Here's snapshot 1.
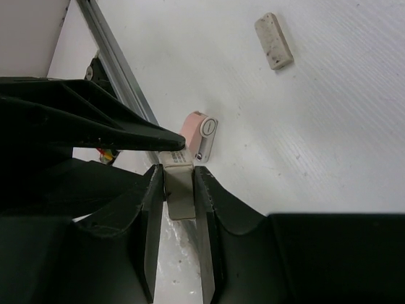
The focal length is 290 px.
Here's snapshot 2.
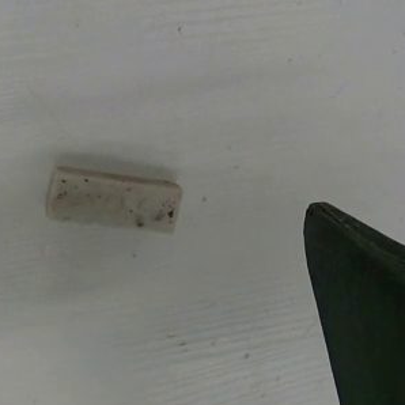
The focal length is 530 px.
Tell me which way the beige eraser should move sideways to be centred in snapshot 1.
left
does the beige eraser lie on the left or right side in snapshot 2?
left
